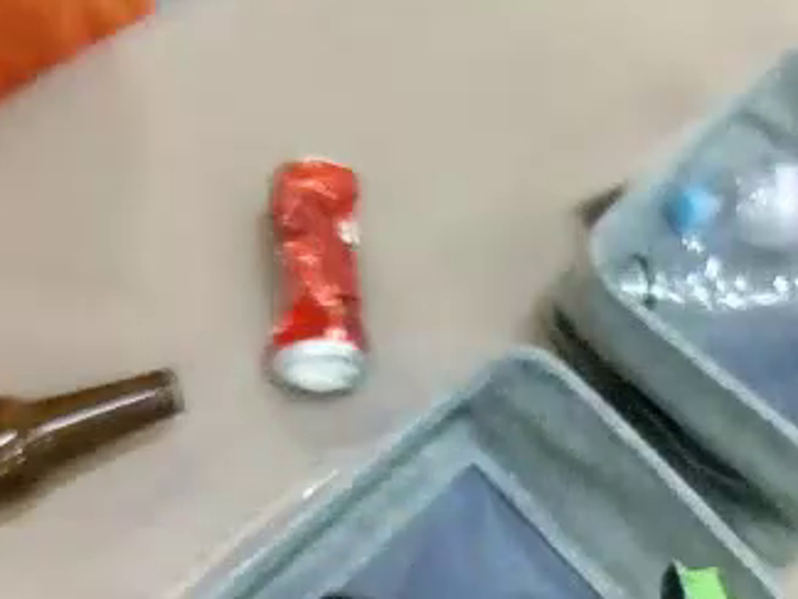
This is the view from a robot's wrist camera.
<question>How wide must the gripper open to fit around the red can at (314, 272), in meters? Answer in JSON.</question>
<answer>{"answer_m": 0.046}</answer>
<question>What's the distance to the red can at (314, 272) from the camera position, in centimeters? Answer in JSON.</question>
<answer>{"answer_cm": 47.1}</answer>
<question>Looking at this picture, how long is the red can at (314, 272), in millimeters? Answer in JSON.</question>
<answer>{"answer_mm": 134}</answer>
